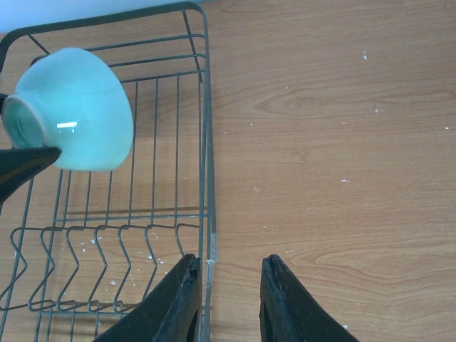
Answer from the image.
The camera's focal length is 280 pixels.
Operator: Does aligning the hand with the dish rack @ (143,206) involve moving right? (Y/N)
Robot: N
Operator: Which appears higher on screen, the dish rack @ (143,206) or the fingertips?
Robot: In the camera image, the dish rack @ (143,206) appears higher than the fingertips.
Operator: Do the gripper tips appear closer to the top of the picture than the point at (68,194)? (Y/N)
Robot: N.
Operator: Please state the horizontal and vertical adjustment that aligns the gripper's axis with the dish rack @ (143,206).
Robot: The sideways and vertical offset from the gripper's axis to the dish rack @ (143,206) is 11.2 cm left and 13.4 cm down.
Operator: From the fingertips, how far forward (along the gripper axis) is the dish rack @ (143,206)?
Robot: Projected onto the approach axis, the distance from the fingertips to the dish rack @ (143,206) comes to 22.2 cm.
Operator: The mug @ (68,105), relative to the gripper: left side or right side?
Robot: The lateral correction needed for the mug @ (68,105) is to the left.
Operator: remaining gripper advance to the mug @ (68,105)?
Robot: The along-axis distance from the fingertips to the mug @ (68,105) works out to 14.8 cm.
